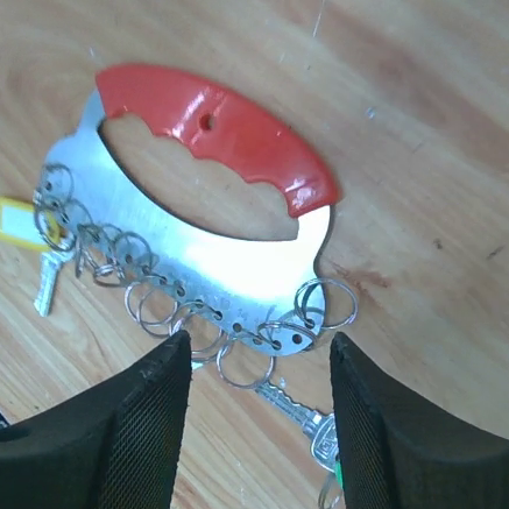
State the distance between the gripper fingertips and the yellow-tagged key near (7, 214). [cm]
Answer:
17.1
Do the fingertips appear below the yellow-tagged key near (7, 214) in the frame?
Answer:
yes
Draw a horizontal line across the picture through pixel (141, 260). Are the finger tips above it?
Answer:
no
